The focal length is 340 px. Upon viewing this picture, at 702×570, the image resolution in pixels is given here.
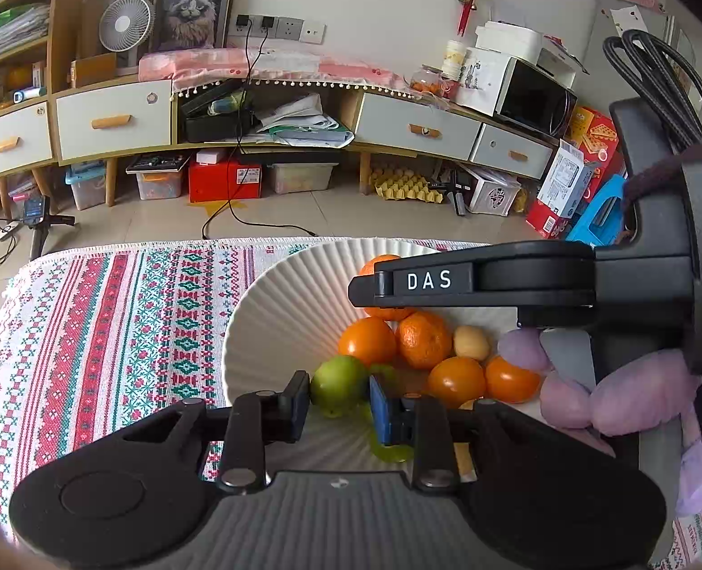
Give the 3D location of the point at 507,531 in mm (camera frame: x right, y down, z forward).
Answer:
(27, 40, 40)

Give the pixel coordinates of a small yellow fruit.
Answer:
(471, 342)

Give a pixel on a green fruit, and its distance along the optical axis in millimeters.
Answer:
[338, 385], 141 millimeters

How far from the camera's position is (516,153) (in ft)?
3.851

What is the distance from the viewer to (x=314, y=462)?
0.131m

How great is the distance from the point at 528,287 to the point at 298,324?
0.135 meters

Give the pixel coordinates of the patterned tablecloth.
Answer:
(101,332)

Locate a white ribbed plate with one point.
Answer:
(277, 310)

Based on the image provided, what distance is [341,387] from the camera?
0.141 m

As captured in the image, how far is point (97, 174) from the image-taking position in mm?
760

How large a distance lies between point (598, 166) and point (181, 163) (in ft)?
5.252

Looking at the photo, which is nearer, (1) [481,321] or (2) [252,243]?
(1) [481,321]

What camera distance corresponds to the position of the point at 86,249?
23.7 cm

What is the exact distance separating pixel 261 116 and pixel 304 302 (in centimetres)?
88.2

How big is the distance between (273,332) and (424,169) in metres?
1.280

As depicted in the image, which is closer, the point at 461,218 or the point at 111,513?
the point at 111,513

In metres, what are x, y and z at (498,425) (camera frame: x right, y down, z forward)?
(0.040, 0.037, 0.079)

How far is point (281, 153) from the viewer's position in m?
0.951

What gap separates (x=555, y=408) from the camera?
4.08 inches

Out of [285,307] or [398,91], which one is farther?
[398,91]

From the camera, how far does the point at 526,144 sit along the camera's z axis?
45.46 inches
